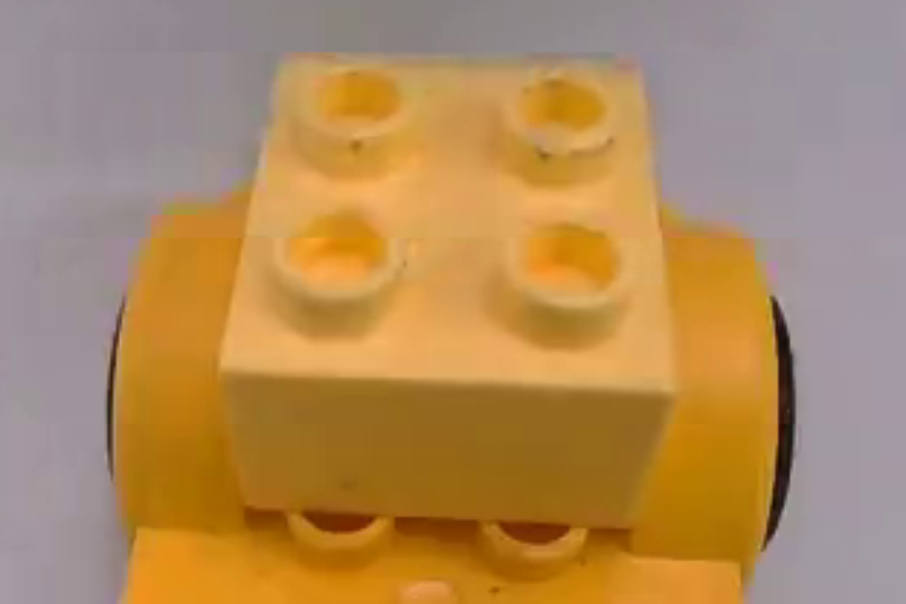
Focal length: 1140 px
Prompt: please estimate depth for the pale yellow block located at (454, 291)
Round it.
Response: Looks like 8 cm.

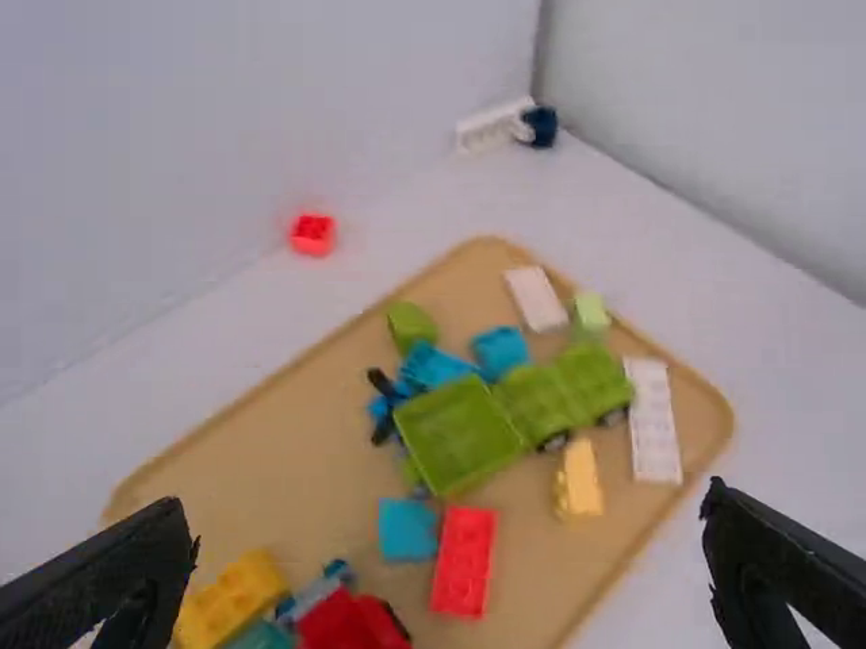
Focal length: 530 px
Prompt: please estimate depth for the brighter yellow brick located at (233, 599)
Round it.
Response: Looks like 30 cm.

